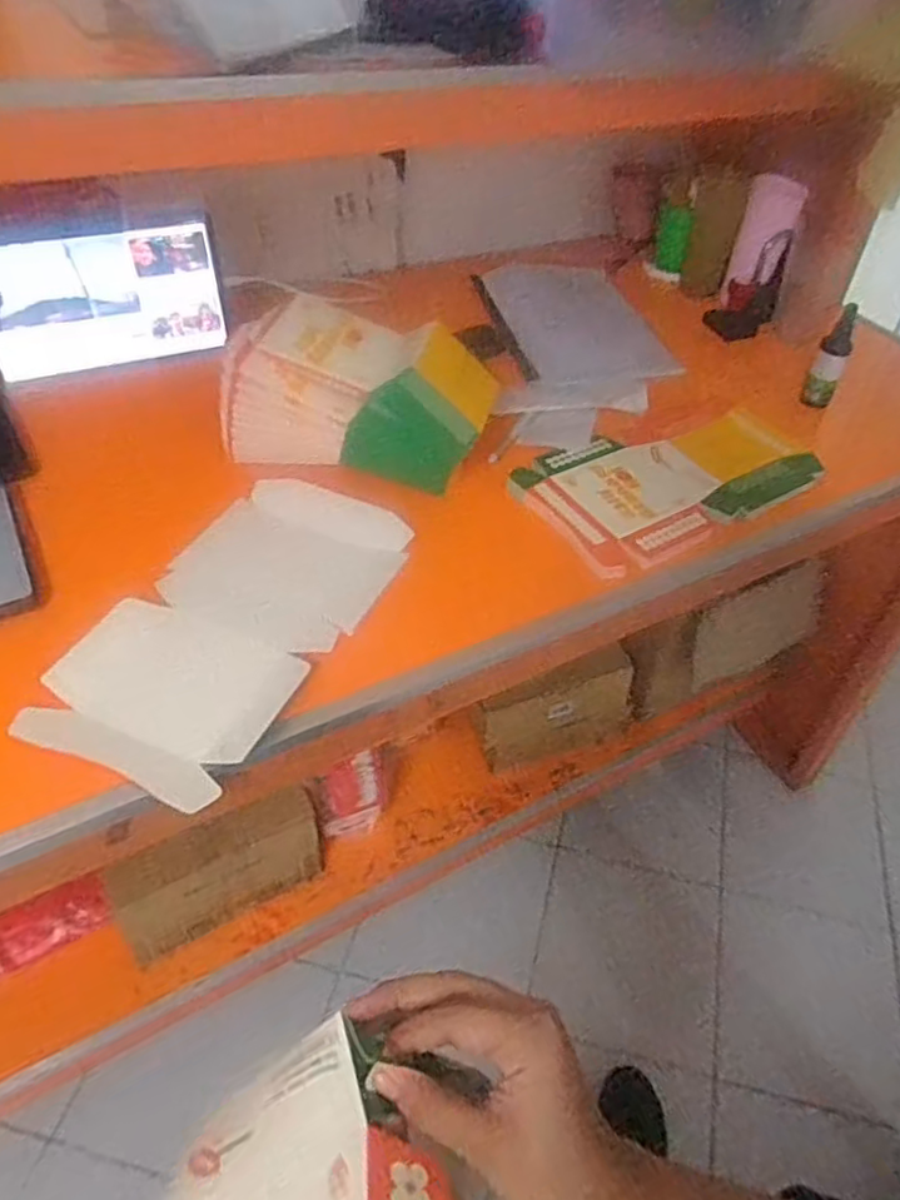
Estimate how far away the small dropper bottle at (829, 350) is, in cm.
89.4
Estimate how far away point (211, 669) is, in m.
0.62
